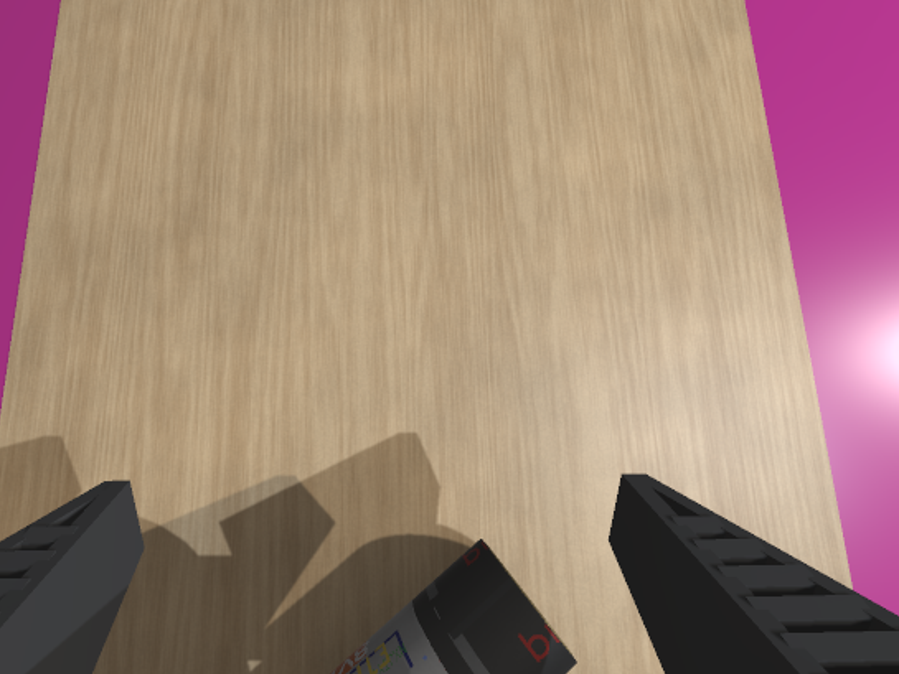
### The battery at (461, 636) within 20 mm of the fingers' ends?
No

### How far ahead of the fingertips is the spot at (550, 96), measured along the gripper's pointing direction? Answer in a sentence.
The axial distance from the jaws to the spot at (550, 96) is 110 mm.

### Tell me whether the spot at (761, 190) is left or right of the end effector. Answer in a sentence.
To center on the spot at (761, 190), the arm must translate right.

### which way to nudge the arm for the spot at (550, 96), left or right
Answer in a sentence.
In the photo, the spot at (550, 96) is found to the right of the gripper.

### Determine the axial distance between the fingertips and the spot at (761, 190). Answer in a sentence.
The remaining forward travel before the fingers are even with the spot at (761, 190) is 90 mm.

